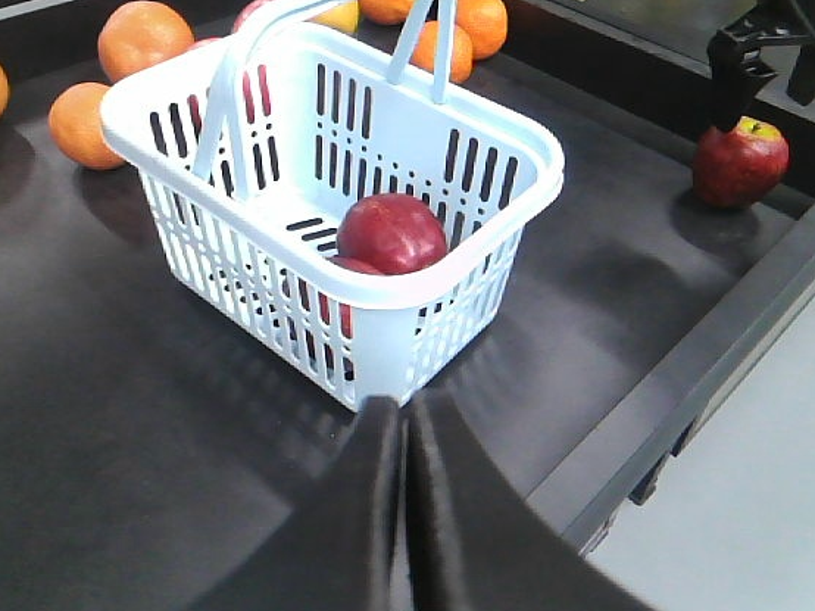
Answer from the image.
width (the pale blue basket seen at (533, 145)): 26.3 cm
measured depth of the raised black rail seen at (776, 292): 47.4 cm
